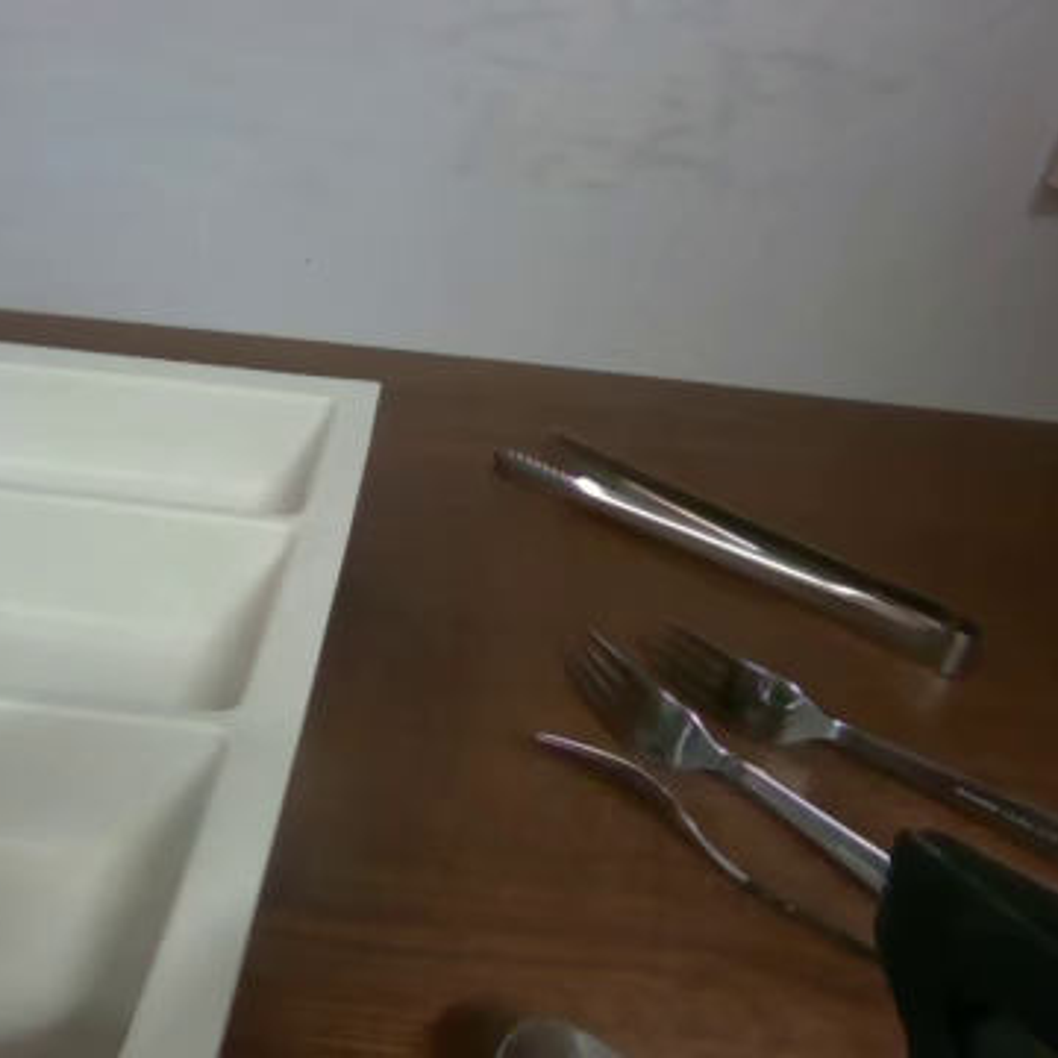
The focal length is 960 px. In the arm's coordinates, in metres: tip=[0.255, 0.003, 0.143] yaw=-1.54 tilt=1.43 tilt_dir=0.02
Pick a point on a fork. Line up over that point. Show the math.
Fork: pixel (747, 695)
Going straight down, the gripper lands: below the picture
Offset right in the picture: about 0.135 m
Offset up in the picture: about 0.199 m
Picture right, in the arm's axes = (cos(yaw), sin(yaw)) = (cos(-1.54), sin(-1.54)) = (0.031, -1.000)
Picture up, in the arm's axes = (-sin(yaw), cos(yaw)) = (1.000, 0.031)
Move = offset right * picture right + offset up * picture up = 0.135 * (0.031, -1.000) + 0.199 * (1.000, 0.031) = (0.203, -0.129) m
New position = tip + move = (0.255, 0.003) + (0.203, -0.129) = (0.458, -0.126) m
Length of the move = sqrt(0.203^2 + (-0.129)^2) = 0.241 m
Lined up to begin with (within 0.02 m)? 0.241 >= 0.02, so no
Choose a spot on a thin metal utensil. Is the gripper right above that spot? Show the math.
Thin metal utensil: pixel (609, 762)
Going straight down, the gripper lands: below the picture
Offset right in the picture: about 0.080 m
Offset up in the picture: about 0.169 m
Picture right, in the arm's axes = (cos(yaw), sin(yaw)) = (cos(-1.54), sin(-1.54)) = (0.031, -1.000)
Picture up, in the arm's axes = (-sin(yaw), cos(yaw)) = (1.000, 0.031)
Move = offset right * picture right + offset up * picture up = 0.080 * (0.031, -1.000) + 0.169 * (1.000, 0.031) = (0.171, -0.075) m
New position = tip + move = (0.255, 0.003) + (0.171, -0.075) = (0.426, -0.072) m
Length of the move = sqrt(0.171^2 + (-0.075)^2) = 0.187 m
Lined up (within 0.02 m)? 0.187 >= 0.02, so no
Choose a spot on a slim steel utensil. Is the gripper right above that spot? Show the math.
Slim steel utensil: pixel (903, 618)
Going straight down, the gripper lands: below the picture
Offset right in the picture: about 0.215 m
Offset up in the picture: about 0.250 m
Picture right, in the arm's axes = (cos(yaw), sin(yaw)) = (cos(-1.54), sin(-1.54)) = (0.031, -1.000)
Picture up, in the arm's axes = (-sin(yaw), cos(yaw)) = (1.000, 0.031)
Move = offset right * picture right + offset up * picture up = 0.215 * (0.031, -1.000) + 0.250 * (1.000, 0.031) = (0.257, -0.207) m
New position = tip + move = (0.255, 0.003) + (0.257, -0.207) = (0.512, -0.204) m
Length of the move = sqrt(0.257^2 + (-0.207)^2) = 0.330 m
Lined up (within 0.02 m)? 0.330 >= 0.02, so no
